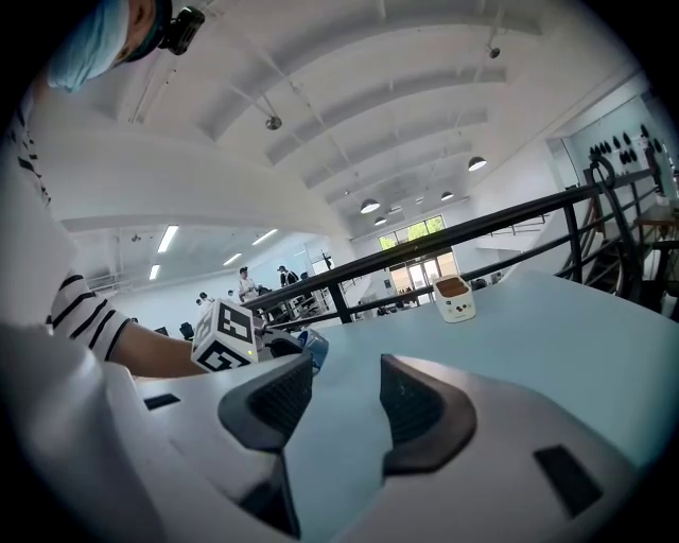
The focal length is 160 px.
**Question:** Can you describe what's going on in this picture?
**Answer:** A gripper with two dark, ridged jaws is held over a pale blue table in a bright, white room with a high, curved ceiling. Someone in a striped top and a face mask is beside the table, with a cube covered in black-and-white markers near their arm. A dark railing runs behind the table, and other people can be seen in the background.

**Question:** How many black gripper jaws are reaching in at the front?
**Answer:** Two

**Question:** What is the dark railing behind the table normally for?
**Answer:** It keeps people from falling over an edge and gives them something to hold on to.

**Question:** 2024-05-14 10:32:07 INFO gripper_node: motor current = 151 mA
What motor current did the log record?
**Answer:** The log recorded a motor current of 151 mA.

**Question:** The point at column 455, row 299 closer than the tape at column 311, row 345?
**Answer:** no

